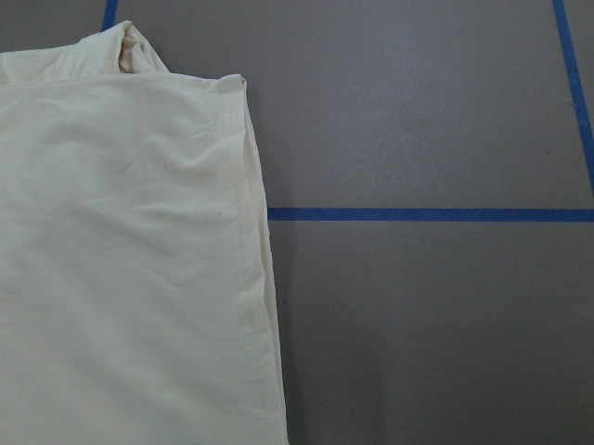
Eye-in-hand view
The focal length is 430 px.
What's the z-distance of the point at (110, 285) from the camera?
A: 30 cm
B: 17 cm
Answer:
A: 30 cm
Please report how much more distance separates the camera from the point at (346, 120) than from the point at (189, 424).
A: 10 cm
B: 3 cm
C: 7 cm
D: 5 cm
Answer:
C: 7 cm
Is the gap between the camera and the point at (3, 159) smaller than 57 cm?
A: No
B: Yes
Answer:
B: Yes
I need to know which of the point at (410, 352) and the point at (349, 131) is farther from the camera.
A: the point at (349, 131)
B: the point at (410, 352)
Answer:
A: the point at (349, 131)
Quick one: depth of the point at (551, 231)?
A: 32 cm
B: 60 cm
Answer:
A: 32 cm
